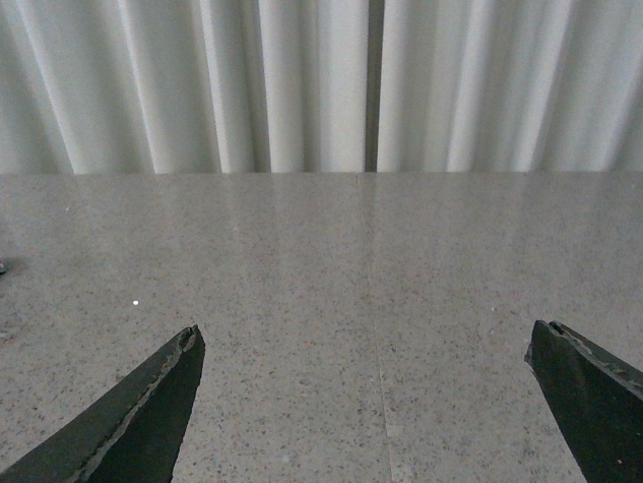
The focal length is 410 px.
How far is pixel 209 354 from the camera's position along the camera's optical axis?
31.5cm

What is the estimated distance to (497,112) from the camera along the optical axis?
2.141 ft

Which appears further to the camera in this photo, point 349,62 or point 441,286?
point 349,62

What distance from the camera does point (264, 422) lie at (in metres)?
0.261

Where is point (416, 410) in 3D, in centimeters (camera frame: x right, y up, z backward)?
(6.4, -11.3, -26.9)

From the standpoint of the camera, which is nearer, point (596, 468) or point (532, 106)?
point (596, 468)

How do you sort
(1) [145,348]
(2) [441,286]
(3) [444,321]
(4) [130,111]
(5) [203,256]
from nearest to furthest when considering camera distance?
(1) [145,348]
(3) [444,321]
(2) [441,286]
(5) [203,256]
(4) [130,111]

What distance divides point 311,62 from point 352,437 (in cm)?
55.3

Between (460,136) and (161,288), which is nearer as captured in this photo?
(161,288)

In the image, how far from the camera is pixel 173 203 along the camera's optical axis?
56.7 cm

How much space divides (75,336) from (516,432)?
341mm

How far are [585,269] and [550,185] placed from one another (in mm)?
245

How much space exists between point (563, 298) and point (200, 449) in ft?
1.090

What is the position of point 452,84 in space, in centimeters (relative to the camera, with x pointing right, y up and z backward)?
(20.3, 24.3, -62.7)

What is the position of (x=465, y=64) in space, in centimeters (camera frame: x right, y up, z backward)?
(21.5, 26.3, -60.1)

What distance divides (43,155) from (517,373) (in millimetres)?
812

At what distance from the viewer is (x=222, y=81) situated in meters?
0.620

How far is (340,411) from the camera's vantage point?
0.881 ft

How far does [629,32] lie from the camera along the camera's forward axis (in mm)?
582

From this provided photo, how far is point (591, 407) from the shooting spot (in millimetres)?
80

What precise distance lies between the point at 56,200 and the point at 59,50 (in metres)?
0.226

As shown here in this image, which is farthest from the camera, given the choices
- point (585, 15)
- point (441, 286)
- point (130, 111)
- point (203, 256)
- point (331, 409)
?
point (130, 111)

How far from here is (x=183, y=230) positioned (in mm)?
499
